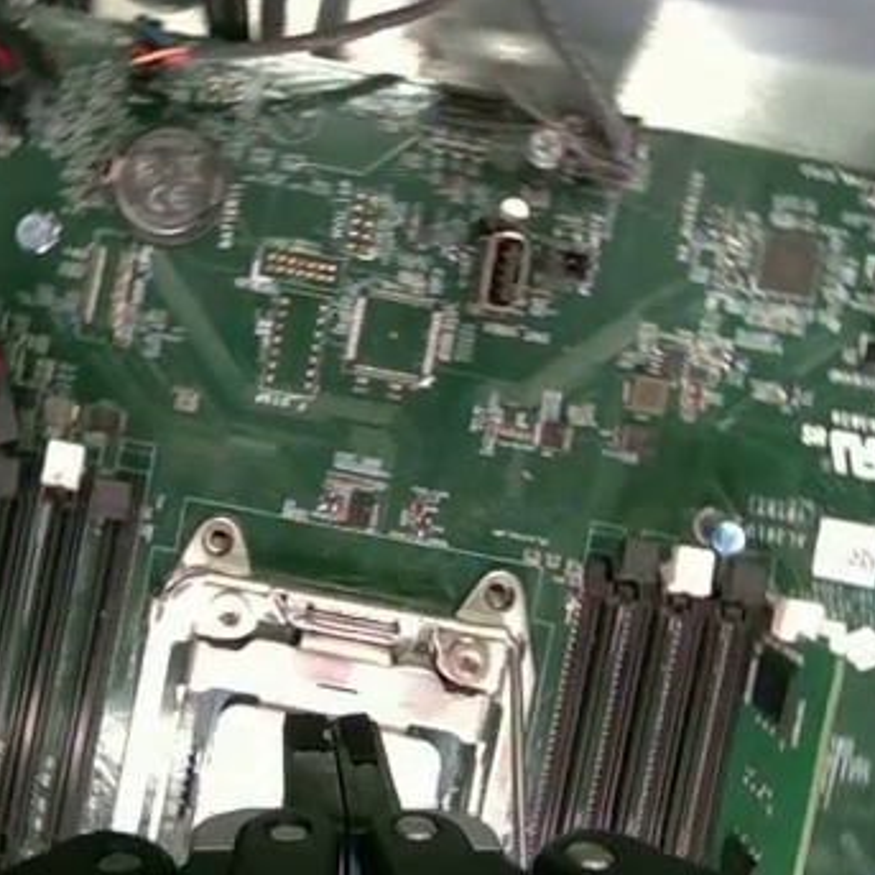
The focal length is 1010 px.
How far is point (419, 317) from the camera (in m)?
0.198
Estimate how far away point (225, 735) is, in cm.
18.9
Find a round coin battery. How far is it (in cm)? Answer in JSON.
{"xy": [167, 174], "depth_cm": 19.2}
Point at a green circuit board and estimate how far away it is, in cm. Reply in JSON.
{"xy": [628, 353], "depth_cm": 19.8}
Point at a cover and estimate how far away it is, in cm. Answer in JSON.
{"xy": [325, 636], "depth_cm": 19.1}
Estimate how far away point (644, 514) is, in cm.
19.7
